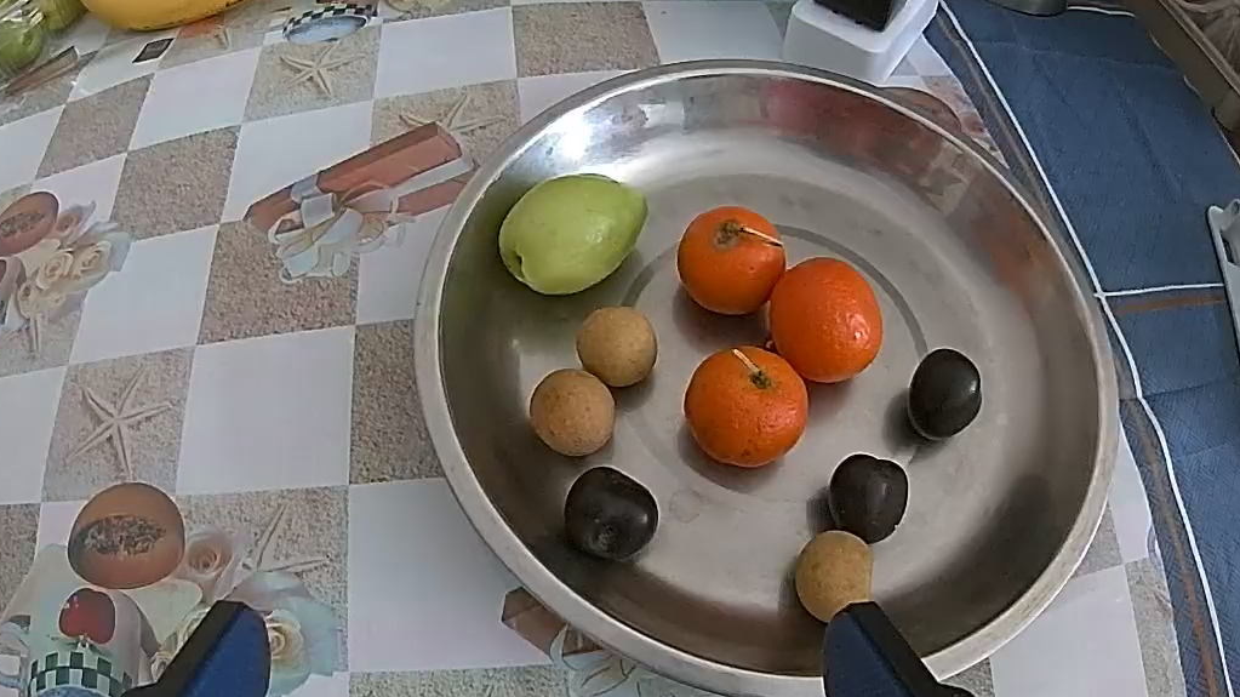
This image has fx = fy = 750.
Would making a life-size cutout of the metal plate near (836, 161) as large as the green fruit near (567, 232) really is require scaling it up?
no
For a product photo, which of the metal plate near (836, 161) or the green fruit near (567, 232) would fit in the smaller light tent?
the green fruit
